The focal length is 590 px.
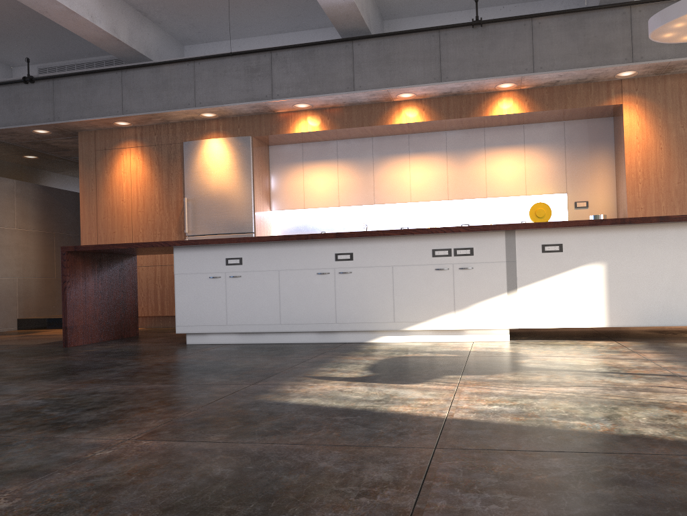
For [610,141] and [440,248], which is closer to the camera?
[440,248]

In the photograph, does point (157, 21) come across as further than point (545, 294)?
Yes

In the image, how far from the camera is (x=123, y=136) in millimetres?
8038

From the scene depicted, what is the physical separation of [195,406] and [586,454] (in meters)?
1.70

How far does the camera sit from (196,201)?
7741 mm

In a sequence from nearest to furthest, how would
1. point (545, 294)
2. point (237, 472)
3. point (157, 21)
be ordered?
point (237, 472), point (545, 294), point (157, 21)

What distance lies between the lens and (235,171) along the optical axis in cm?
763

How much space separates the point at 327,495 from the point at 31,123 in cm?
801

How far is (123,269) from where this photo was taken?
21.4 feet

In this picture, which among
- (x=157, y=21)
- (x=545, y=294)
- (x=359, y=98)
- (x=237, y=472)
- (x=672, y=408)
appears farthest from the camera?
(x=157, y=21)

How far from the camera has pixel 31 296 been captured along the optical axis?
343 inches

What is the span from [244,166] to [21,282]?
151 inches

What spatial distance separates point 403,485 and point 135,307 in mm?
5819

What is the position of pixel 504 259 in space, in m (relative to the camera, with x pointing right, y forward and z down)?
(1.12, 4.90, -0.09)

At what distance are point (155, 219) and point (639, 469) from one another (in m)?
7.36

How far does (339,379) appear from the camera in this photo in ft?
10.8

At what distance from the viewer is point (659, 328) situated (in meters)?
5.63

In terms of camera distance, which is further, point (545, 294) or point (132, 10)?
point (132, 10)

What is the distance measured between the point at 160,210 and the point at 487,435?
22.4 ft

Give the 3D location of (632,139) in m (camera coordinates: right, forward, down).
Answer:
(2.97, 6.67, -1.48)

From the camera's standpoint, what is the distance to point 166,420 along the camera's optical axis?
2.42 metres

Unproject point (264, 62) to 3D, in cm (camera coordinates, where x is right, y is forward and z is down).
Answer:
(-125, 710, -248)

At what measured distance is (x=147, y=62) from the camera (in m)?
7.43
